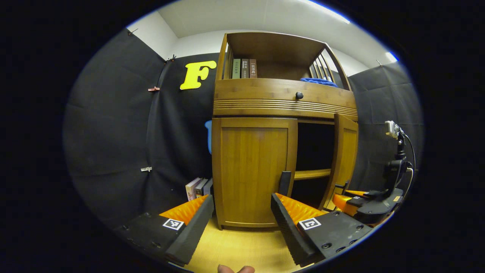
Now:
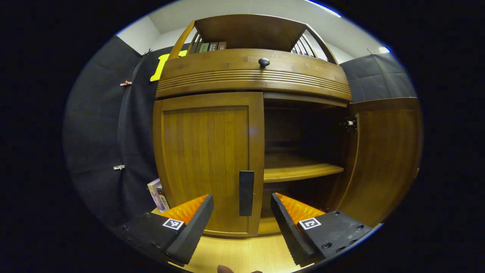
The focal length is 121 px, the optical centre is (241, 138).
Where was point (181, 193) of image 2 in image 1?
[230, 191]
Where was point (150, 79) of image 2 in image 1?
[180, 88]
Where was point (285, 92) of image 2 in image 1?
[312, 118]
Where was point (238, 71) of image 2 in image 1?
[281, 100]
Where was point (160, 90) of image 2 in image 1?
[217, 109]
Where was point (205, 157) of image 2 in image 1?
[256, 163]
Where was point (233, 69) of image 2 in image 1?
[277, 99]
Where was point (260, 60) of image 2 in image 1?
[296, 93]
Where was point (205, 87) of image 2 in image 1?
[257, 112]
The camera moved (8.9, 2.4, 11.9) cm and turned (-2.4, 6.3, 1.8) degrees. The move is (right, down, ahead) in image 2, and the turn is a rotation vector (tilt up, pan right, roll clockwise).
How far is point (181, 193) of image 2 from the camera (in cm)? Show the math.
Same point in image 1: (230, 191)
Lens distortion: too large to triangulate
Depth ~ 27.3 cm
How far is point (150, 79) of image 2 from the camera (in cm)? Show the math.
Same point in image 1: (180, 88)
Lens distortion: too large to triangulate
Depth ~ 61.2 cm
